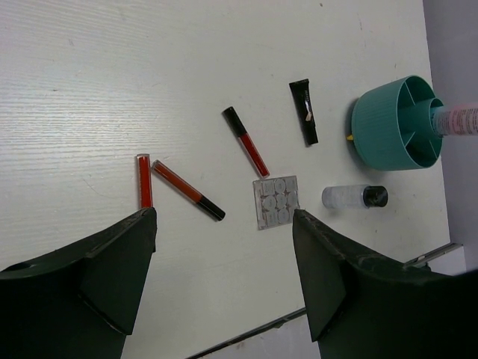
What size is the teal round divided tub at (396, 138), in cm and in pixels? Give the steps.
Real size ≈ 13.5 cm
Edge pixels: (396, 81), (396, 170)
Apparent size = 170 − 81 = 89 px
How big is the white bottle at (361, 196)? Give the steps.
Real size ≈ 9.5 cm
Edge pixels: (322, 196), (388, 196)
Apparent size = 388 − 322 = 66 px
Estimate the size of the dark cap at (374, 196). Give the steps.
Real size ≈ 3.3 cm
Edge pixels: (363, 196), (388, 196)
Apparent size = 388 − 363 = 25 px
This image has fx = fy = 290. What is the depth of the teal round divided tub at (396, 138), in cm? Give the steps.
Distance from the camera = focal length × real size / apparent size = 290 × 13.5 / 89 = 44.0 cm
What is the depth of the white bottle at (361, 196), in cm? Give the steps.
Distance from the camera = focal length × real size / apparent size = 290 × 9.5 / 66 = 41.7 cm
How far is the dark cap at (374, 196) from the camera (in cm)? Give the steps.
Distance from the camera = focal length × real size / apparent size = 290 × 3.3 / 25 = 38.3 cm
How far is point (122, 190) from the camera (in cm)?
30.2
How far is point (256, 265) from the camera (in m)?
0.39
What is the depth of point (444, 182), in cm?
73.4
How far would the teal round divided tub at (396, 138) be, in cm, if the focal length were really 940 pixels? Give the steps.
Distance from the camera = focal length × real size / apparent size = 940 × 13.5 / 89 = 142.6 cm
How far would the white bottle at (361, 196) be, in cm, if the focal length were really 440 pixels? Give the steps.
Distance from the camera = focal length × real size / apparent size = 440 × 9.5 / 66 = 63.3 cm
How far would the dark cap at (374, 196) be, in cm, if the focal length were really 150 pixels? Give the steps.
Distance from the camera = focal length × real size / apparent size = 150 × 3.3 / 25 = 19.8 cm
